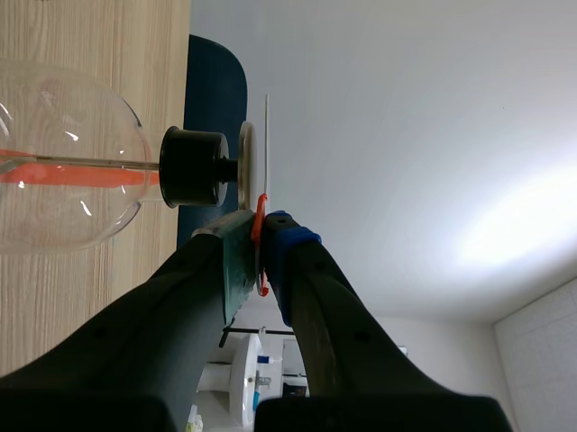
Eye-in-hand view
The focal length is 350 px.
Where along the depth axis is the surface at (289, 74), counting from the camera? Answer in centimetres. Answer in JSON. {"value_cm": 100.2}
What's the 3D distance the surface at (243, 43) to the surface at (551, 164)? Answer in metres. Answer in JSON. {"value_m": 1.091}
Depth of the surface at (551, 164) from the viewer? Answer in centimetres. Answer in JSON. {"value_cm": 119.9}
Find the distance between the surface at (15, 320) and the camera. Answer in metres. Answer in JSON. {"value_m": 0.233}
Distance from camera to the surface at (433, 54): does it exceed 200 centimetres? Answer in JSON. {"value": false}
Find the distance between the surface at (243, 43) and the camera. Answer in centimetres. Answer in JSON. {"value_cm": 93.5}
